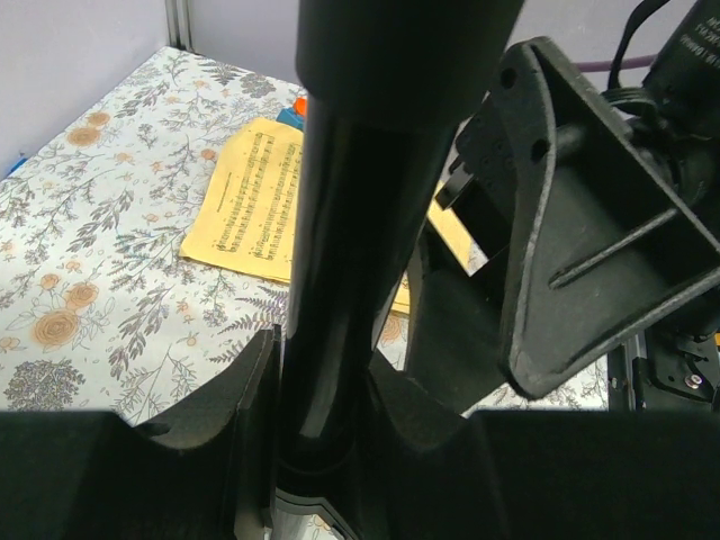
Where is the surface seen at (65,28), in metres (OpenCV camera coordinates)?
(-0.362, -0.298, 0.567)

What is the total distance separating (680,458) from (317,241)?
0.176ft

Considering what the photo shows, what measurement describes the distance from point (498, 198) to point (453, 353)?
69 mm

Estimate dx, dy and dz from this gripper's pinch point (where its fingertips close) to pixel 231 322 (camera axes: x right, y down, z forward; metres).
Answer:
(-0.114, 0.031, 0.321)

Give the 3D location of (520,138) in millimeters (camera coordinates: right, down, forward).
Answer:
(55, -45, 171)

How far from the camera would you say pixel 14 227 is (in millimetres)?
493

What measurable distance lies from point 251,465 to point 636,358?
0.548m

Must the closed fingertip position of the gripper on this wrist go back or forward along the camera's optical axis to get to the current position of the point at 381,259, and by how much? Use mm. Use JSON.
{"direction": "back", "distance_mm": 72}

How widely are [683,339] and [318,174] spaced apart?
59.4 centimetres

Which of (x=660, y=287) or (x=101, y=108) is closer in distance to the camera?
(x=660, y=287)

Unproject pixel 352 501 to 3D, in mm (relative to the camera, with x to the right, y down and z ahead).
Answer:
(-2, 57, 119)

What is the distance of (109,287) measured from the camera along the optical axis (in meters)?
0.469

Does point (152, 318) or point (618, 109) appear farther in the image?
point (152, 318)

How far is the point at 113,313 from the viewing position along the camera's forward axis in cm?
45.2

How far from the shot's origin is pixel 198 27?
0.792m

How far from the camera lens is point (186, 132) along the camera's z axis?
637 mm

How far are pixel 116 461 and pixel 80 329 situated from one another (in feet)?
1.541

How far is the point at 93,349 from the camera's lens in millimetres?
426

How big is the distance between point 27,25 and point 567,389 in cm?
69.7

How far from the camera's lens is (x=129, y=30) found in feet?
2.248

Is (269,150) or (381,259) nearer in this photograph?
(381,259)

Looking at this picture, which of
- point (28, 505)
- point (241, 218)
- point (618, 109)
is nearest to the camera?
point (28, 505)

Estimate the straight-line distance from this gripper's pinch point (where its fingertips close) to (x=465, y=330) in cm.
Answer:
9.3

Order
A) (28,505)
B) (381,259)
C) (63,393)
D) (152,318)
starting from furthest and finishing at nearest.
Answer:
(152,318) → (63,393) → (381,259) → (28,505)

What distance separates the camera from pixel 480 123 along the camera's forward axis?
8.22 inches

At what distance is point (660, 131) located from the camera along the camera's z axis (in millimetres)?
223

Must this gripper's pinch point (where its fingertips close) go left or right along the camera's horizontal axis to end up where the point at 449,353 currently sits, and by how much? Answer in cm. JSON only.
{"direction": "right", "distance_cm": 5.2}
